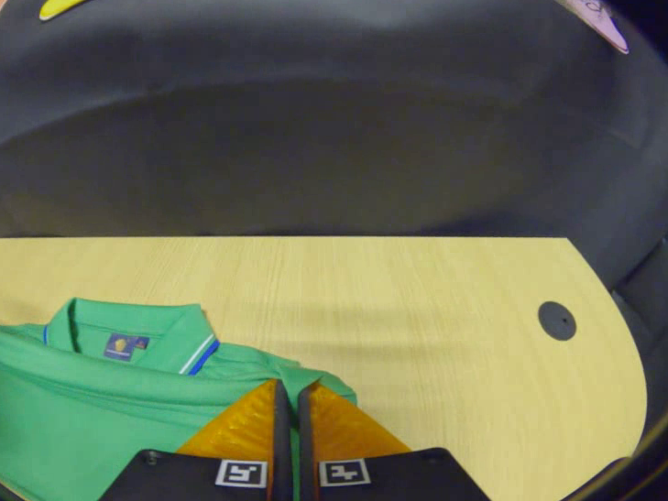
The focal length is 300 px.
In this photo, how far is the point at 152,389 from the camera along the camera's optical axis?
0.14m

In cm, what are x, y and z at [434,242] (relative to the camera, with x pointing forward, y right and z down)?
(33.4, 11.9, -1.1)

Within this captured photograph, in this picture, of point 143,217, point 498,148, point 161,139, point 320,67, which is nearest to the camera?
point 320,67

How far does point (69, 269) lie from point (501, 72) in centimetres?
51.2

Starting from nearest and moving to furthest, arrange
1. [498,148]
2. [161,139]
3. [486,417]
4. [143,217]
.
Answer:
[486,417]
[161,139]
[498,148]
[143,217]

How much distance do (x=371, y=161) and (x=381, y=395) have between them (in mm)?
219

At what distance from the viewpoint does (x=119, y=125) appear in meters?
0.19

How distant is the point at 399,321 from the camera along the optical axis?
23.9cm

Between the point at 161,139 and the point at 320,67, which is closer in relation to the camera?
the point at 320,67

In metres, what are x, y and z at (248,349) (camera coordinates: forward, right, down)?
(0.201, -0.061, 0.084)

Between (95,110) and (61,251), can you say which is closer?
(95,110)

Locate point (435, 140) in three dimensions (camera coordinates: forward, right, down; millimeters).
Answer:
(244, 97, -113)

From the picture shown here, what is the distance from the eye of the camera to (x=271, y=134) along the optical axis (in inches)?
8.99

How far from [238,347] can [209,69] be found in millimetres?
249

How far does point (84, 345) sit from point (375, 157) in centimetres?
32.2

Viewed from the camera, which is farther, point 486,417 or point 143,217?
point 143,217

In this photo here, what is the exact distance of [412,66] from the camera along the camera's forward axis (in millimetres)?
189

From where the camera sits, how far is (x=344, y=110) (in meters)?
0.22

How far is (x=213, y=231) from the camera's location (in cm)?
30.6

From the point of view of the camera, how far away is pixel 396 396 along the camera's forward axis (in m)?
0.18

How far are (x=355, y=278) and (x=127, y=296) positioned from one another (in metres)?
0.22

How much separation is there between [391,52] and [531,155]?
194 millimetres

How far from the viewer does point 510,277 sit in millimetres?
291
